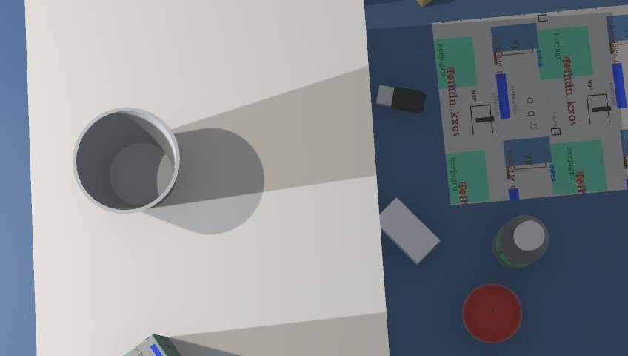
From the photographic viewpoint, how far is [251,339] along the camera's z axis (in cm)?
111.7

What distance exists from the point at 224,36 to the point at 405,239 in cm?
38.8

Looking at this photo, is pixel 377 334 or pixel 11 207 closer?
pixel 377 334

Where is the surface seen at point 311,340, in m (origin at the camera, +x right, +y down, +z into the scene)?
(-0.002, 0.138, 1.116)

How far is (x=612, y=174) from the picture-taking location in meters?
1.47

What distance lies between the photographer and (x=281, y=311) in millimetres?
1120

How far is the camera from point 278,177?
3.728 ft

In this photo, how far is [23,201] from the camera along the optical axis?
1483mm

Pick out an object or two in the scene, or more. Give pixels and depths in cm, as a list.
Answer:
- plug [401, 99]: 147.0 cm
- box [407, 231]: 144.3 cm

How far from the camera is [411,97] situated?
1470 mm

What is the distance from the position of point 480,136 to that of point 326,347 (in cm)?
44.7

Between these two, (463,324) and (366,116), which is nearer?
(366,116)

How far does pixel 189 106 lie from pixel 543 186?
49.1 cm

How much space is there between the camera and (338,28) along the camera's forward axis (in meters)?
1.15

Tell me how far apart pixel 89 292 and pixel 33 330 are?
0.36 m

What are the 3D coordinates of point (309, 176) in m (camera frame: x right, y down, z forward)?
(-0.004, -0.002, 1.136)

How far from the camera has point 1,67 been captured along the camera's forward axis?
150.6cm

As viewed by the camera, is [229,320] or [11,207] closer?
[229,320]
